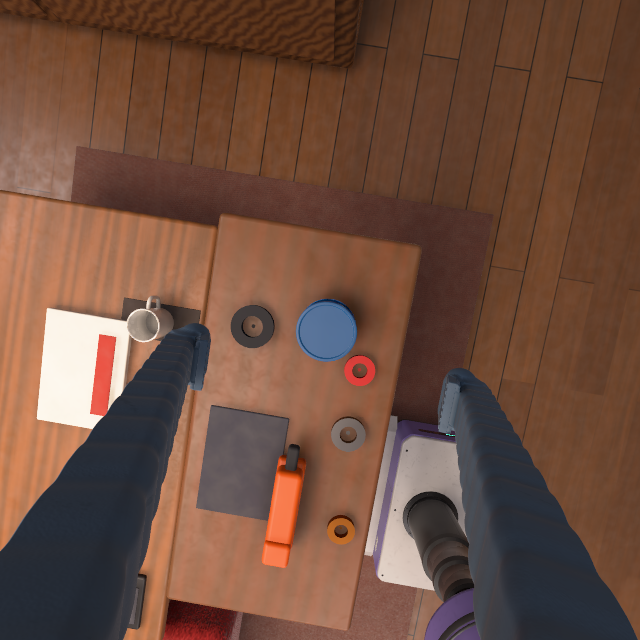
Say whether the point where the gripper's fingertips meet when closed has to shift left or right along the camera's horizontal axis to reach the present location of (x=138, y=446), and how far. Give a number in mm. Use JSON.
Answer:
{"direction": "left", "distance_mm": 56}

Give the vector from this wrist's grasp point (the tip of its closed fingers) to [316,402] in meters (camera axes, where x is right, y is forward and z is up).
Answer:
(-0.011, 0.414, -0.120)

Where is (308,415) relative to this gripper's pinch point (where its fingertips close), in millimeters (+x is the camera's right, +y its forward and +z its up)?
(-27, 416, -147)

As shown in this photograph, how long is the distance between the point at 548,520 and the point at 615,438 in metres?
1.864

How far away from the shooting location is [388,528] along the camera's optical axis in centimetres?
129.8

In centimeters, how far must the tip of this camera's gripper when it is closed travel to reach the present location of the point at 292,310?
40.9

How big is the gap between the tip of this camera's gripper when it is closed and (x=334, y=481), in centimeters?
51.2

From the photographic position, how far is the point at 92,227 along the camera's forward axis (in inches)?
40.84

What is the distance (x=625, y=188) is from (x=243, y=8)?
1.547 metres

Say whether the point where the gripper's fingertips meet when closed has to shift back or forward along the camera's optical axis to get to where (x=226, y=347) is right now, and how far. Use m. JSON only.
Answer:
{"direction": "forward", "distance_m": 0.410}

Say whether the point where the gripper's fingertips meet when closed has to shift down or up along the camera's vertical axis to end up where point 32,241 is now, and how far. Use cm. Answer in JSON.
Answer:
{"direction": "up", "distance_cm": 27.4}

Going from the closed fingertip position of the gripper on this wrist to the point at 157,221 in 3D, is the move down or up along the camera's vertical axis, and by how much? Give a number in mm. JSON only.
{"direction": "up", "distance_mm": 328}

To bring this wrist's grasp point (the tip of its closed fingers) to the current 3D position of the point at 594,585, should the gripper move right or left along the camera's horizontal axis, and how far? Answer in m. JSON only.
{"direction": "right", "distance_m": 0.056}

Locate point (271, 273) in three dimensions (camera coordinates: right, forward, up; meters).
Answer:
(-0.094, 0.695, 0.090)

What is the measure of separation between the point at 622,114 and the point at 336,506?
1.763m

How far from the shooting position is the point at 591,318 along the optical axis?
1.453m

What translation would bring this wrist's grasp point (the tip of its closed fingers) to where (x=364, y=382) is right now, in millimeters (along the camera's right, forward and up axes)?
(83, 398, -77)

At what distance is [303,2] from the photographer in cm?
108.4

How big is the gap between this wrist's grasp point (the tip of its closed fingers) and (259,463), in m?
0.503

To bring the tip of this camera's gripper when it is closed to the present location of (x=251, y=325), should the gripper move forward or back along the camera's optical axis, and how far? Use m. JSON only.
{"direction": "forward", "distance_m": 0.405}
